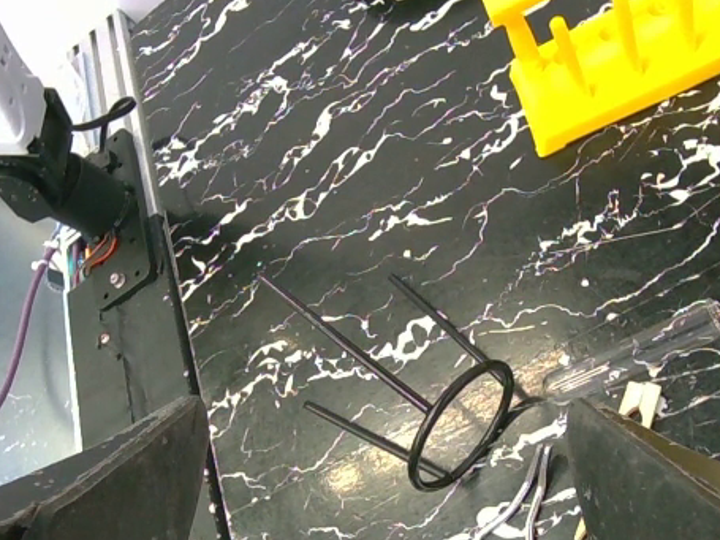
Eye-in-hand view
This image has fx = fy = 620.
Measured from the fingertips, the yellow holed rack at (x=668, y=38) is 34.7 cm away.
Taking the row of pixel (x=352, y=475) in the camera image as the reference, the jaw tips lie above it.
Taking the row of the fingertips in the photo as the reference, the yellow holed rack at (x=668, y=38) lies above it.
